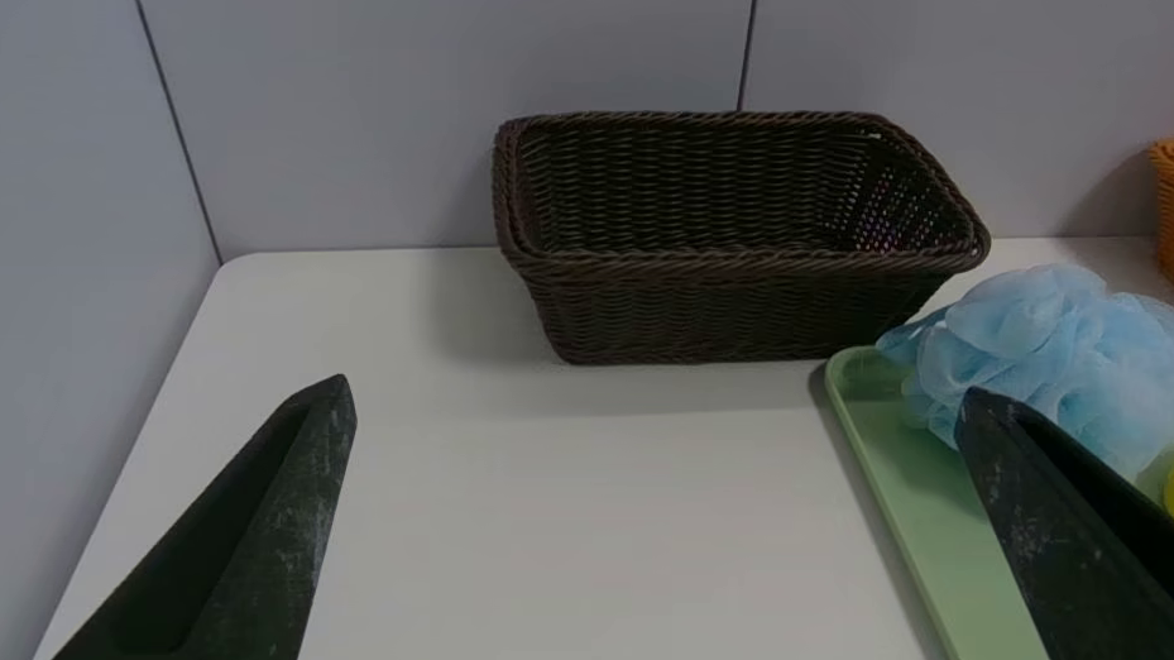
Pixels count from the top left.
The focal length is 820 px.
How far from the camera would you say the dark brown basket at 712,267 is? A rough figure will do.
around 45 centimetres
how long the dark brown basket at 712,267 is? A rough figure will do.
around 29 centimetres
